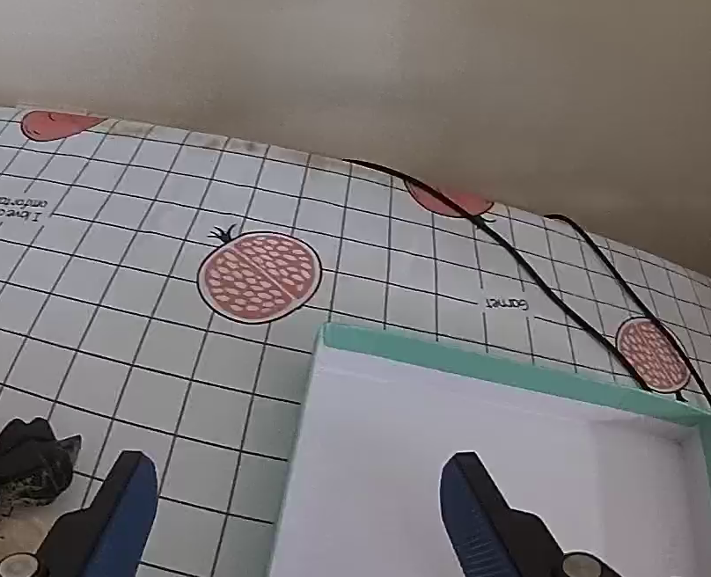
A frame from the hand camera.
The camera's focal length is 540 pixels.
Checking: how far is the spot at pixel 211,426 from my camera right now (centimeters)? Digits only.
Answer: 22.2
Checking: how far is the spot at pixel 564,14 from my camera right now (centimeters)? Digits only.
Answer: 34.6
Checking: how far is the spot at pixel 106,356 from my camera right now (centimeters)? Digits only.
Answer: 23.2
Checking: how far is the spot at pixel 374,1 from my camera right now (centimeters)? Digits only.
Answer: 36.0
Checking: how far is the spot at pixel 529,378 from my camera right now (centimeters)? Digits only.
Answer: 25.0
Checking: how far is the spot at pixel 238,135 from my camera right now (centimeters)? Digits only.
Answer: 44.9
